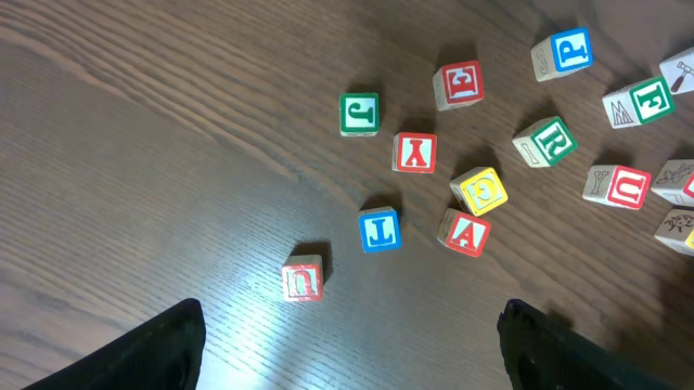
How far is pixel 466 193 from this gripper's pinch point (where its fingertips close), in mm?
208

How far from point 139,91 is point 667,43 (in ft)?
1.488

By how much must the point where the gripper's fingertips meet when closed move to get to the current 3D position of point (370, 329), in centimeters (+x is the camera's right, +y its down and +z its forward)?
(2.0, 8.8, 22.2)

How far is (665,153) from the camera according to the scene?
1.004 feet

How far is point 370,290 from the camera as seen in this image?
314mm

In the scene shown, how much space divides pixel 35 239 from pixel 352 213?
0.282 meters

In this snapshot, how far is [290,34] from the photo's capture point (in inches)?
11.68

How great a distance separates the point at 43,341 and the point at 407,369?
1.084ft

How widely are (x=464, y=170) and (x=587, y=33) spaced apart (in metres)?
0.138

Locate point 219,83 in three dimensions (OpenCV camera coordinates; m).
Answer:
(-0.111, -0.095, 0.299)

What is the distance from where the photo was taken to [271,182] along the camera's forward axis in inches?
12.05

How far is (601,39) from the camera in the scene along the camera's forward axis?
298 mm

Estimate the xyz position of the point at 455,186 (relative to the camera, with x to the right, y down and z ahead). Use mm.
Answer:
(87, -7, 290)

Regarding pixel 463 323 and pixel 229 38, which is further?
pixel 463 323

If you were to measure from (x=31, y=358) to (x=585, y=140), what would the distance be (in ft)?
1.742

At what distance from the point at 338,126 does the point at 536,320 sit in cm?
24.6

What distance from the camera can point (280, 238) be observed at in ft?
1.017

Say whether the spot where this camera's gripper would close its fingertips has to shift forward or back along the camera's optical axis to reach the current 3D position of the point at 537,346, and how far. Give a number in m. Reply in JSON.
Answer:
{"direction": "back", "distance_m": 0.018}

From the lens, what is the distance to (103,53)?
297 mm

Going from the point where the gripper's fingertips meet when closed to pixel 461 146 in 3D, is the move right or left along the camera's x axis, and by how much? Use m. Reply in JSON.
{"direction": "right", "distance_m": 0.098}

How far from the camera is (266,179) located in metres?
0.306

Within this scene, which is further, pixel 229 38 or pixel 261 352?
pixel 261 352

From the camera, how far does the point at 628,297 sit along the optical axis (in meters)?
0.316

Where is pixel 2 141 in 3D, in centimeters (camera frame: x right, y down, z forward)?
(-30.0, -4.7, 30.2)
